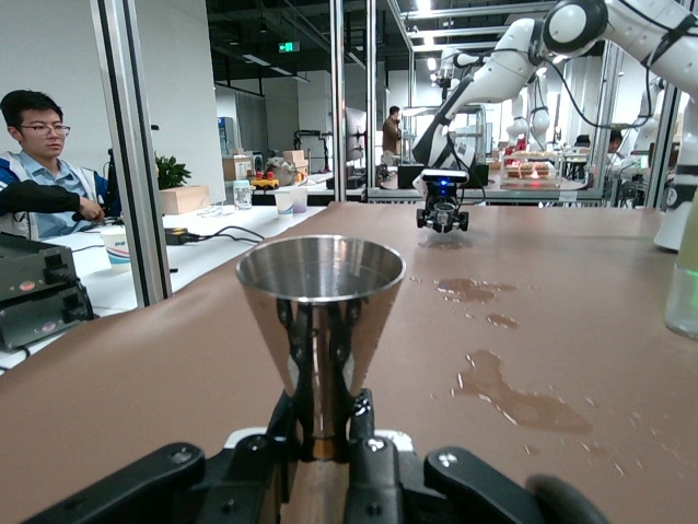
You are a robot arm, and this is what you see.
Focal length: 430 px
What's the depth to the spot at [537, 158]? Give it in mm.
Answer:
I'd say 2357 mm.
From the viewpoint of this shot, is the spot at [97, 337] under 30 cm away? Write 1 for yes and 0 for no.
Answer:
0
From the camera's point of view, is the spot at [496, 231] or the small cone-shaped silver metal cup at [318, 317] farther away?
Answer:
the spot at [496, 231]
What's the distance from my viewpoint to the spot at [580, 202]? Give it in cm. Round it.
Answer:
Roughly 214 cm.
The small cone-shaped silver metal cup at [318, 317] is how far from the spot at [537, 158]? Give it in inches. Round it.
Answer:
Close to 101 in.
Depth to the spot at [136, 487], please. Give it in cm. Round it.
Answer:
Maybe 10 cm.
